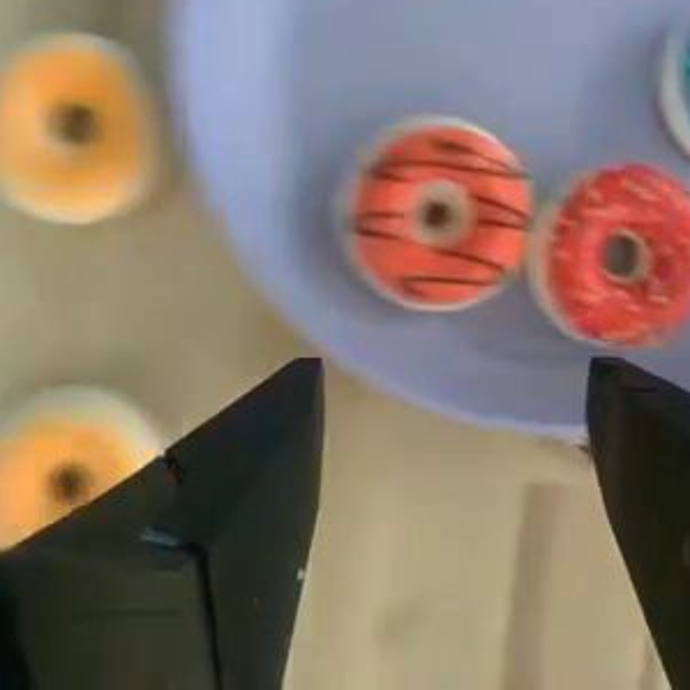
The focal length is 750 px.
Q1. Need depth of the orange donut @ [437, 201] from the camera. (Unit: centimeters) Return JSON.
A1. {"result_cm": 19.1}

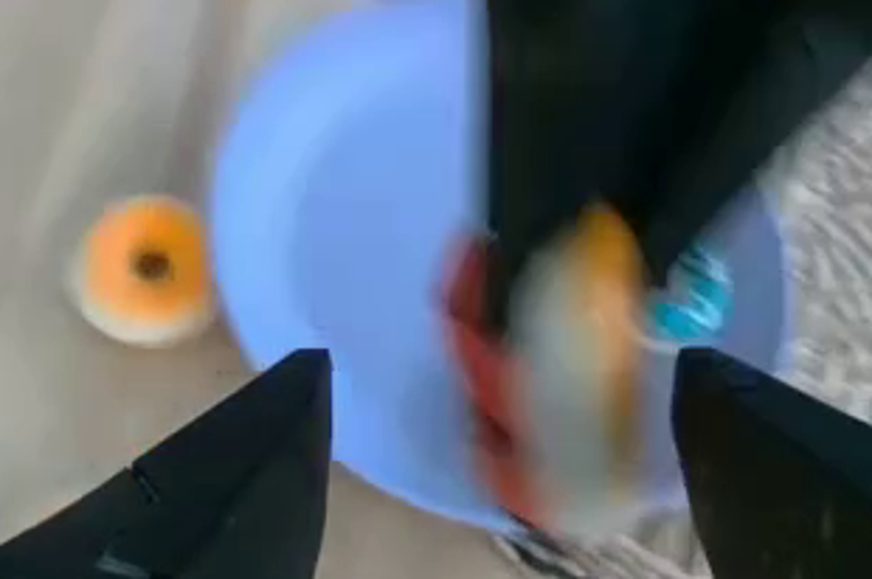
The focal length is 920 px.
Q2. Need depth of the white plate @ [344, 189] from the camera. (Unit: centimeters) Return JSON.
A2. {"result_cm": 31.7}

